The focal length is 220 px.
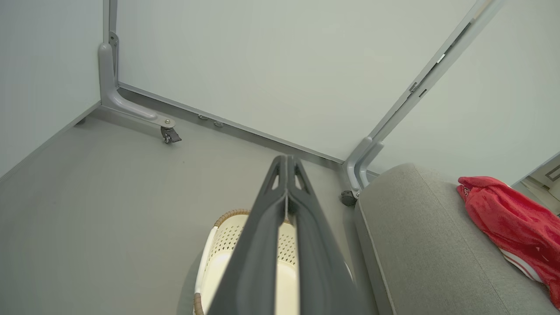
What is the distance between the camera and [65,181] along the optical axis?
49.5cm

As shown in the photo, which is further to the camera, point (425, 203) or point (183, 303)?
point (425, 203)

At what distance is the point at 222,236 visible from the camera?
0.49 meters

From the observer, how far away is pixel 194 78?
71.5 centimetres

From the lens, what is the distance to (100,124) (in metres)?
0.66

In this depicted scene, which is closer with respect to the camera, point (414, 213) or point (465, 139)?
point (414, 213)

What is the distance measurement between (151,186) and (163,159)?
4.11 inches

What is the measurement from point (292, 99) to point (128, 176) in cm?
56.2

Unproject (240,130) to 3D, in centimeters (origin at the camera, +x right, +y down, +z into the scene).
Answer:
(-17.4, -8.8, 94.5)

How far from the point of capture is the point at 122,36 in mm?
623

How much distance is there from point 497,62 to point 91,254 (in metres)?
1.30

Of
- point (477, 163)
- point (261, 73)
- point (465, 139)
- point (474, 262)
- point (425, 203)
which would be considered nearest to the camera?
point (474, 262)

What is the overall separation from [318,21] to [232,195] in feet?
1.93

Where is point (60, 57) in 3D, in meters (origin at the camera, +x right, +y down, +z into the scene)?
(-0.453, -0.192, 0.414)

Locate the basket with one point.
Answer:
(218, 236)

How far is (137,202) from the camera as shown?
0.54 metres

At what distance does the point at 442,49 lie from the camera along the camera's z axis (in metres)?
0.69

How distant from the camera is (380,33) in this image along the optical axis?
0.66 m
